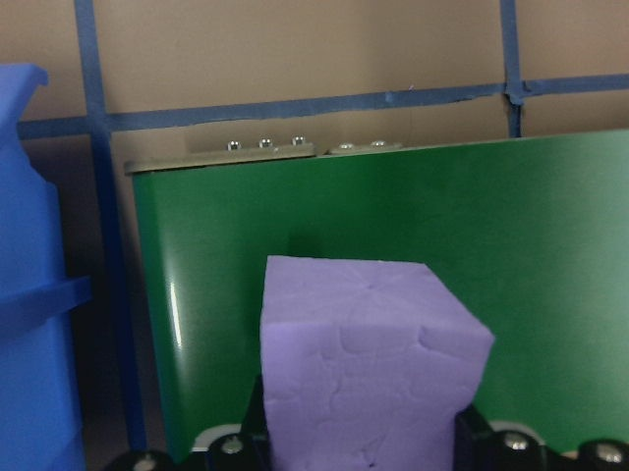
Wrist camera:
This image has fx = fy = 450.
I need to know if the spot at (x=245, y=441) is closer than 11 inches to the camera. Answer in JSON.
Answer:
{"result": true}
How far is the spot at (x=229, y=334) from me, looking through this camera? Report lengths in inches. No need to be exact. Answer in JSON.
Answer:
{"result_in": 8}
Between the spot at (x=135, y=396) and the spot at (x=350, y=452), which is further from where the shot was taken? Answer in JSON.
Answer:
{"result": "spot at (x=135, y=396)"}
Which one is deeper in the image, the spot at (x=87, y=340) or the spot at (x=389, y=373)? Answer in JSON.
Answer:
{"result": "spot at (x=87, y=340)"}
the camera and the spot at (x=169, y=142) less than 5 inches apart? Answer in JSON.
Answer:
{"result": false}
